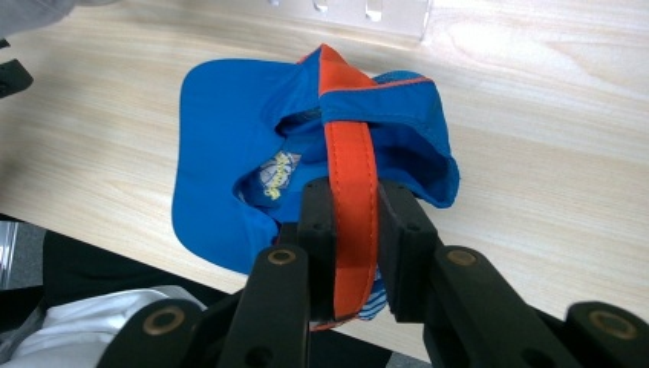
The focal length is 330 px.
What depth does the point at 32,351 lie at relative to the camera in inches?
15.03

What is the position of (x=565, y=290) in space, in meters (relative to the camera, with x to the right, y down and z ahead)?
(0.178, 0.079, 0.243)

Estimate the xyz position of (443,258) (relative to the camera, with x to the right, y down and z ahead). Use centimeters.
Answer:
(2.5, 1.6, 7.0)

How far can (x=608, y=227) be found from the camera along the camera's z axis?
23.4 cm

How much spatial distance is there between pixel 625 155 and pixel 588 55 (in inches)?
2.91

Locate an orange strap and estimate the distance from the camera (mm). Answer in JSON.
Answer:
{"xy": [349, 163], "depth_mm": 106}

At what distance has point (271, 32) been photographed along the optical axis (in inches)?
11.03

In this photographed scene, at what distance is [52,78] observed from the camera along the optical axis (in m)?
0.336

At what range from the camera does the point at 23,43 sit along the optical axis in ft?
1.119

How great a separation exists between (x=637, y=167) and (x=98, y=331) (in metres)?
0.546

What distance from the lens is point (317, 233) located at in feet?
0.246

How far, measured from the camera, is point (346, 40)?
266 mm

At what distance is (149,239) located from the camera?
1.054 feet

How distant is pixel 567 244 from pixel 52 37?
0.497 metres

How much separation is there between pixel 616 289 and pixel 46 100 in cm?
52.9

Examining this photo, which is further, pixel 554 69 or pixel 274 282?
pixel 554 69

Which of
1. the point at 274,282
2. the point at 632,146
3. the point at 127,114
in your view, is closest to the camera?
the point at 274,282

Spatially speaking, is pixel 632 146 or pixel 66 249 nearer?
pixel 632 146
